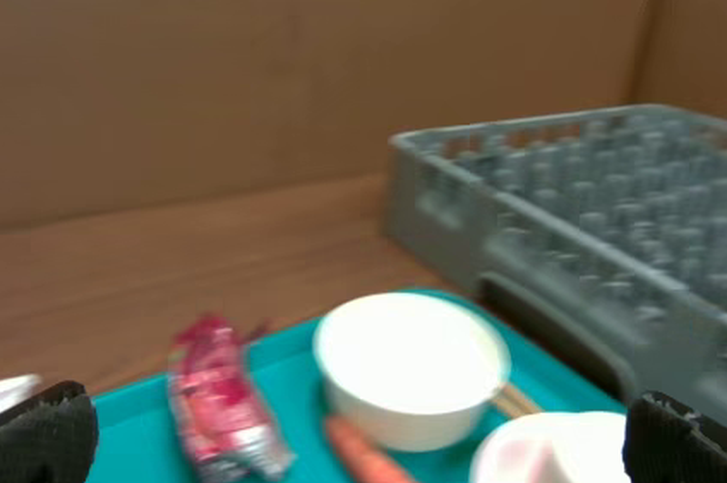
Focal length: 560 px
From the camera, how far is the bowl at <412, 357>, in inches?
14.5
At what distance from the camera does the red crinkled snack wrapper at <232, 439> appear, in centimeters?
32.7
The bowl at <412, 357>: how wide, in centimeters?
11.9
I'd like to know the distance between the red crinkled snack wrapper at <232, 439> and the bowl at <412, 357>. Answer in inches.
4.9
